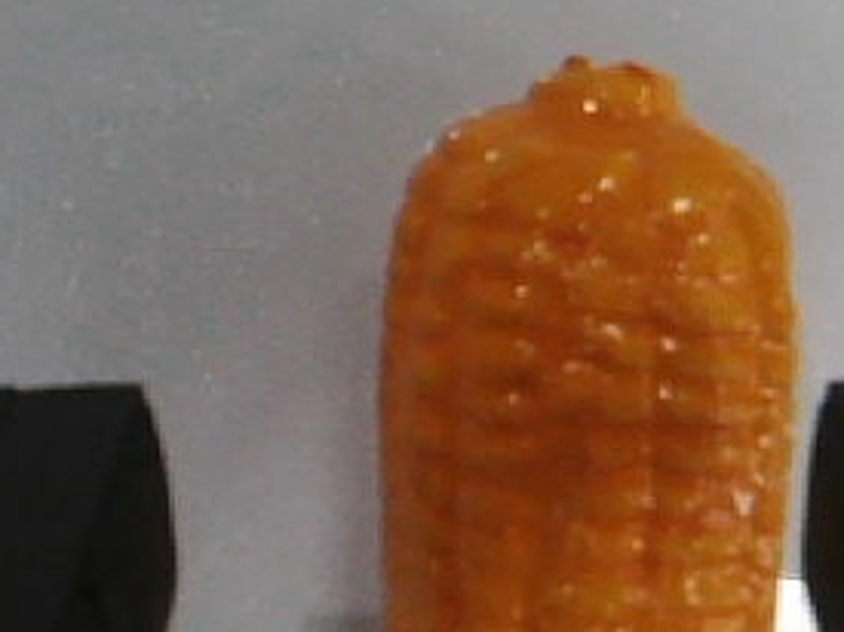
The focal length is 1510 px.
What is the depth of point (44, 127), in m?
0.181
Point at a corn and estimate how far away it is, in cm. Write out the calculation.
Pixel: (587, 388)
Edges: (385, 461), (787, 461)
Span in pixels = 787 - 385 = 402 px
Actual span ≈ 3.9 cm
Distance = focal length × actual span / span in pixels = 1510 × 3.9 / 402 = 14.6 cm
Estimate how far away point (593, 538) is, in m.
0.140
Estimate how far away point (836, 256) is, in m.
0.185
